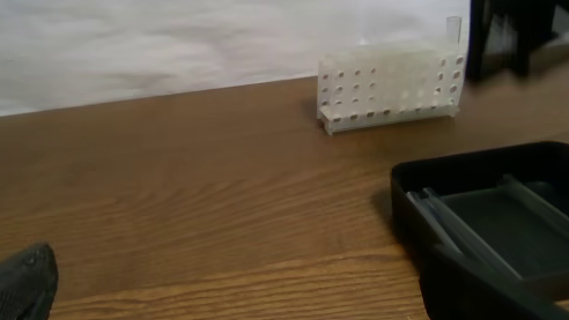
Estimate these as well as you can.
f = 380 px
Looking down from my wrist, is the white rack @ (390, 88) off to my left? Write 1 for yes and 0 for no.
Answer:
0
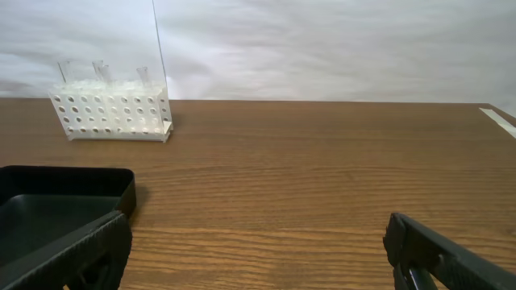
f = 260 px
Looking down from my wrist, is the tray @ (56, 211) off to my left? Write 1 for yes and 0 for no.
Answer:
1
